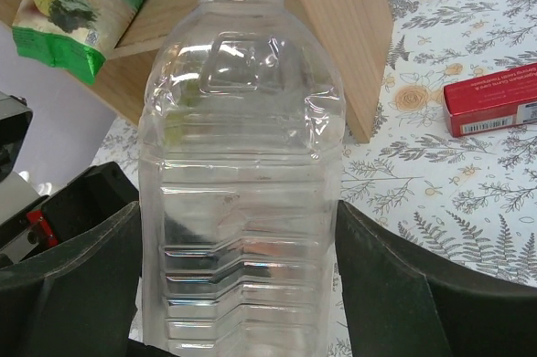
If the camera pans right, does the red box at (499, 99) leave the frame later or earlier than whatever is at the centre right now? later
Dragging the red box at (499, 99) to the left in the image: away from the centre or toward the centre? toward the centre
